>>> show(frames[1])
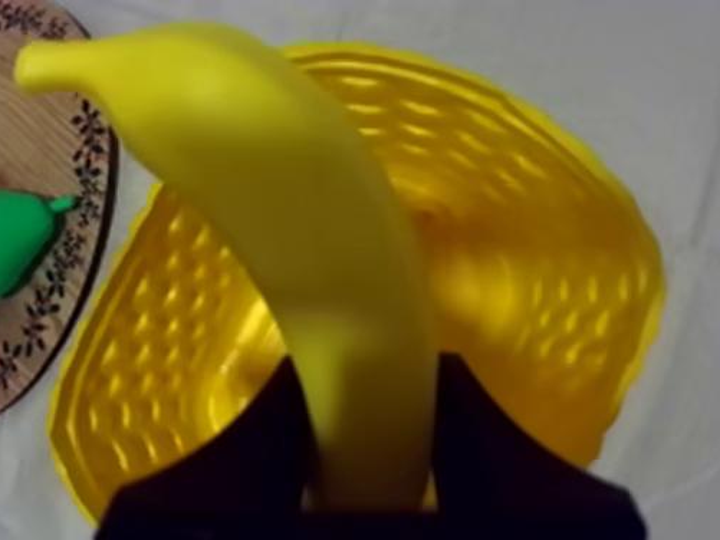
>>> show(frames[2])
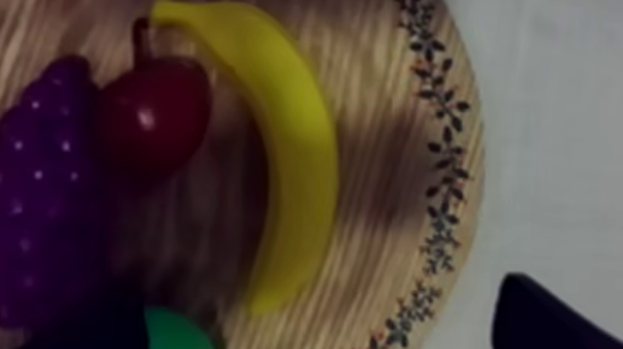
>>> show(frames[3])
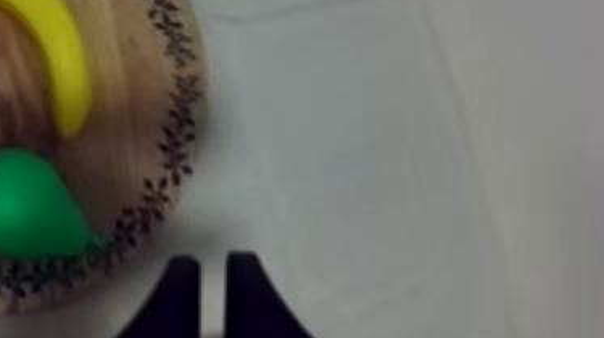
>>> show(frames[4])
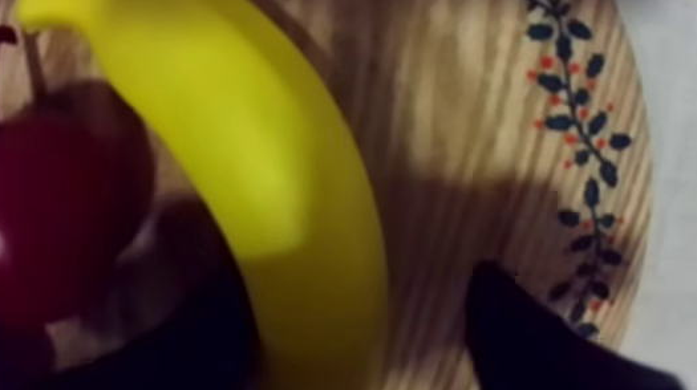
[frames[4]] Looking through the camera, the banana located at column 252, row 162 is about 8 cm away.
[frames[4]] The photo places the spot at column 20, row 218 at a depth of 8 cm.
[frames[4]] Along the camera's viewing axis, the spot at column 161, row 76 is 8 cm out.
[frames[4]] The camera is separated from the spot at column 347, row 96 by 11 cm.
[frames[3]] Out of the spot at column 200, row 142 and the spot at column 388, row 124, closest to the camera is the spot at column 200, row 142.
